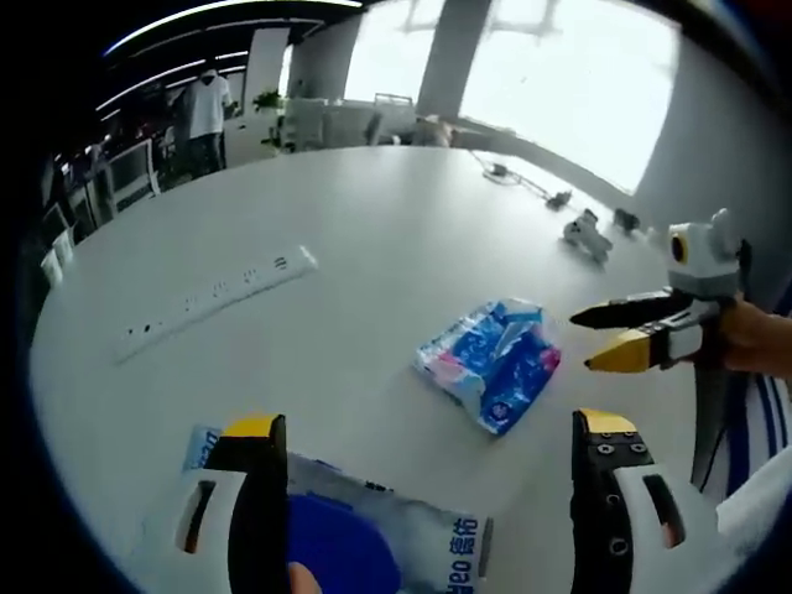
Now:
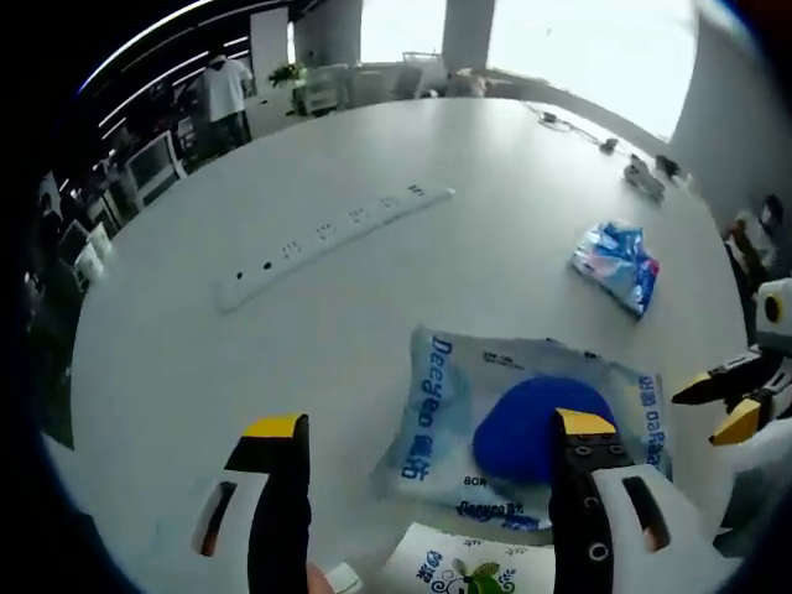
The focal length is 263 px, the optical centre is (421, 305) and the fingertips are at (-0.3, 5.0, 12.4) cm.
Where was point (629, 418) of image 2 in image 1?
[424, 566]
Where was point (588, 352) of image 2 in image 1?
[373, 483]
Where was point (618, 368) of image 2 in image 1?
[423, 506]
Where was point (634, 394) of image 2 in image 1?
[441, 538]
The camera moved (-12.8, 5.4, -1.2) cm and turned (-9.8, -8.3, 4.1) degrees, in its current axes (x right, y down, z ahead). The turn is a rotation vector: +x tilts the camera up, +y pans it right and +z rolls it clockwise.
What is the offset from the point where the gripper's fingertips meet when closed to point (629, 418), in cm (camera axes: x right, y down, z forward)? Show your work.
Same point in image 1: (424, 566)
Lens distortion: too large to triangulate
Depth ≈ 14.1 cm
Right of the camera ≈ 16.0 cm
Down from the camera ≈ 8.7 cm
Offset = (right, down, depth) − fingertips = (16.0, 8.7, 14.1) − (-0.3, 5.0, 12.4) = (16.3, 3.7, 1.7) cm
Between the fingers? no
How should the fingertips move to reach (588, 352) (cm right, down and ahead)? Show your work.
Same point in image 1: (373, 483)
Lens distortion: too large to triangulate
Depth ≈ 17.0 cm
Right of the camera ≈ 12.8 cm
Down from the camera ≈ 3.6 cm
Offset = (right, down, depth) − fingertips = (12.8, 3.6, 17.0) − (-0.3, 5.0, 12.4) = (13.1, -1.4, 4.6) cm
Between the fingers? no
